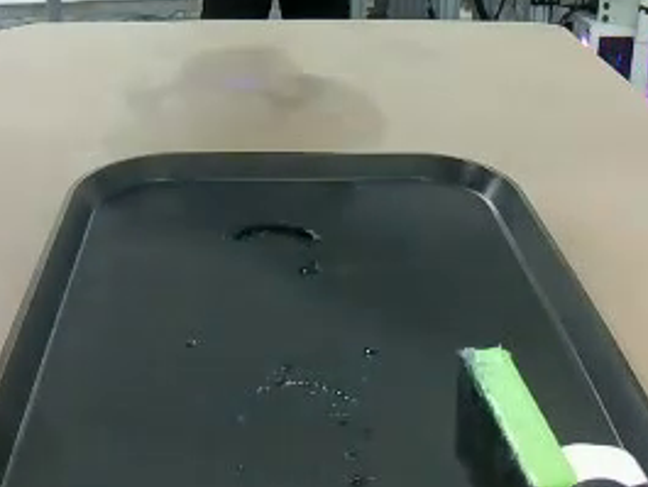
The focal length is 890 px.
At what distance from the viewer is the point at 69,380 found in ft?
1.216

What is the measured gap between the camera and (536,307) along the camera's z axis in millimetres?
433

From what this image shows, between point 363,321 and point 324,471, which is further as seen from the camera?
point 363,321

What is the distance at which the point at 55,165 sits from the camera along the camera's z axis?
0.561 metres

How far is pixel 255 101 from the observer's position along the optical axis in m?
0.670

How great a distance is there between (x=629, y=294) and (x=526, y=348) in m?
0.083

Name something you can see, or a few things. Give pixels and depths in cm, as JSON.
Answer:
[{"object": "tray", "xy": [138, 334], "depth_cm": 40.4}]

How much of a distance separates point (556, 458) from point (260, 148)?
1.625 feet

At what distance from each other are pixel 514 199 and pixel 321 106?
0.209 metres

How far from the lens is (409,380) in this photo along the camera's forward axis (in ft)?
1.251

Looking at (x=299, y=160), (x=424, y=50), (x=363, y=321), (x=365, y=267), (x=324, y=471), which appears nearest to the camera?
(x=324, y=471)

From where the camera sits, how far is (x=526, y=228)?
1.589 ft

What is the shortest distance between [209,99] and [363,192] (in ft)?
0.643

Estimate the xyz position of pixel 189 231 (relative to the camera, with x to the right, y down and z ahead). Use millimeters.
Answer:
(-75, -6, 491)

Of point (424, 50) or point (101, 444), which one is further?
point (424, 50)

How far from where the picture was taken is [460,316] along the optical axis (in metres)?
0.425

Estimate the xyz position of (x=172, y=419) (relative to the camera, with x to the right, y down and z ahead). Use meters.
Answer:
(-0.060, 0.072, 0.353)

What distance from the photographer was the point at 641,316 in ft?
1.407
